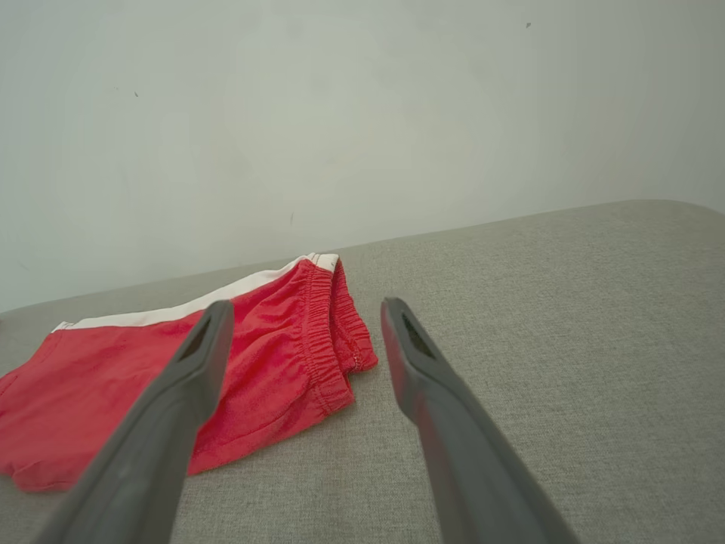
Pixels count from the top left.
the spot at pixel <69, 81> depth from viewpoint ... 54.6 centimetres
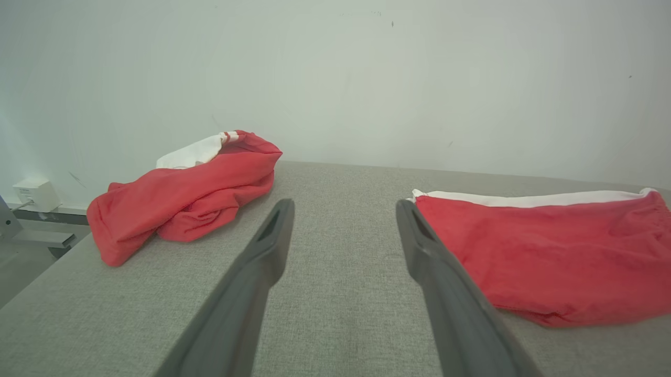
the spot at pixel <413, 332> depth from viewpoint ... 19.4 centimetres
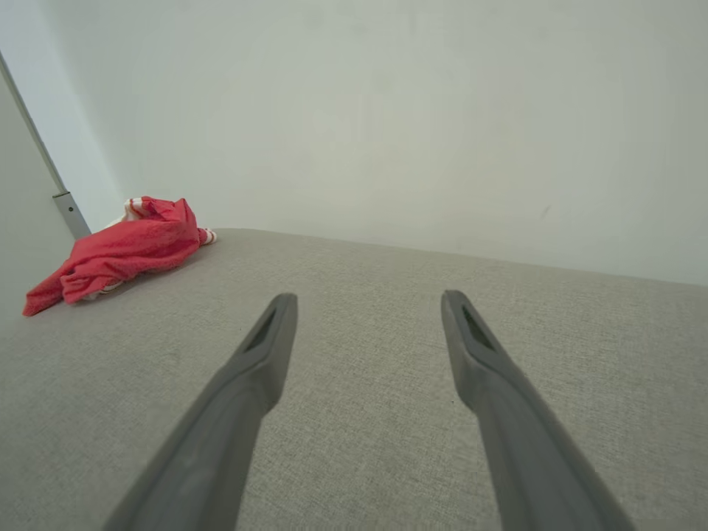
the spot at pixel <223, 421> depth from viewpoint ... 6.8 centimetres
